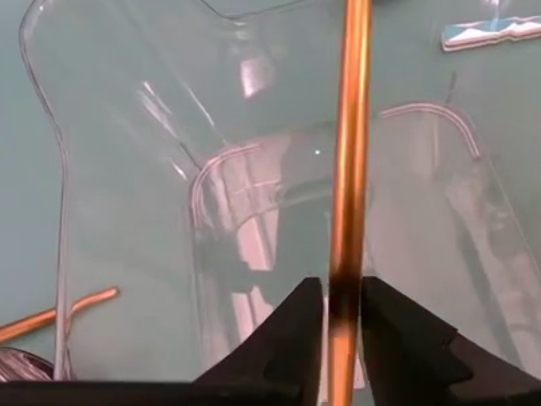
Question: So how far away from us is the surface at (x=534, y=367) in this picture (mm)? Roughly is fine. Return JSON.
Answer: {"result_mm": 161}

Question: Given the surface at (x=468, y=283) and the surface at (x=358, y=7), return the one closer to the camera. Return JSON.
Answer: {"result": "surface at (x=358, y=7)"}

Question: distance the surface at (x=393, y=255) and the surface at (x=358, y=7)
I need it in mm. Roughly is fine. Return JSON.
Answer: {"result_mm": 115}

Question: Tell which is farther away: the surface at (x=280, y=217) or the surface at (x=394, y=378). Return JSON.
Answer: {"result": "surface at (x=280, y=217)"}

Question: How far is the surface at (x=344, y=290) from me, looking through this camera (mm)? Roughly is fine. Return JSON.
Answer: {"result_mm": 101}

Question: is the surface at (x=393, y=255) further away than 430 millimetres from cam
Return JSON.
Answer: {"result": false}

